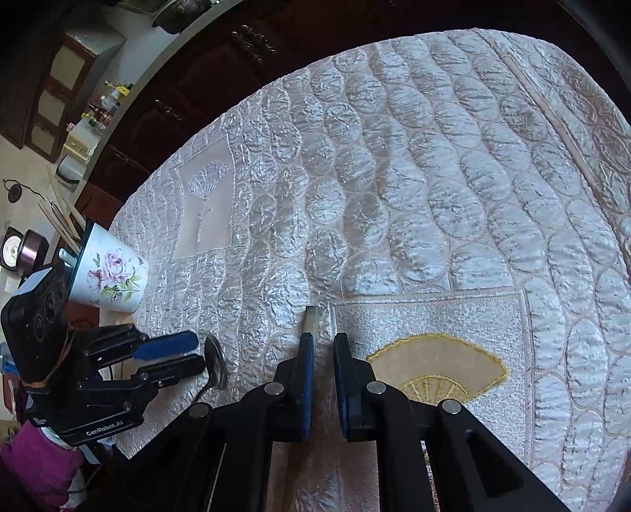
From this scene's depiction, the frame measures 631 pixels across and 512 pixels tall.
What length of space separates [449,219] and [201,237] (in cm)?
21.4

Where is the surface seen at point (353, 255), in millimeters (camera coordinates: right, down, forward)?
(20, -13, 134)

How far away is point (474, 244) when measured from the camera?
0.102 metres

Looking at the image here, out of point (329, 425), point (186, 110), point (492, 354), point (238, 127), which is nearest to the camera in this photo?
point (492, 354)

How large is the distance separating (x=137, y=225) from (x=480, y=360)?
0.450 metres

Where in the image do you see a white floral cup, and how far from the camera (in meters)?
(109, 273), 0.220 meters

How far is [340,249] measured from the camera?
0.458 ft

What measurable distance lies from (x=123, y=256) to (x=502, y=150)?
0.400m

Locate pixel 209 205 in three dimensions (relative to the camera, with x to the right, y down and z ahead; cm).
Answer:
(-11.2, -7.6, 22.6)

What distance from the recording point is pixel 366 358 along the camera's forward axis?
11.0 centimetres

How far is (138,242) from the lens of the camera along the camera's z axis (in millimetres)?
316

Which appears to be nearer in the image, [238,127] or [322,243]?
[322,243]

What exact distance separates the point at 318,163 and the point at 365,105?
0.206ft

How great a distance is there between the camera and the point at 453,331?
3.74 inches

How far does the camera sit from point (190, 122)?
26.40 inches

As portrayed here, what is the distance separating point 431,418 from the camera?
0.065 meters

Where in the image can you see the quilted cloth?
(394, 177)

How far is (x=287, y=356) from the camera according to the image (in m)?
0.132

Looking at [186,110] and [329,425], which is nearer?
[329,425]
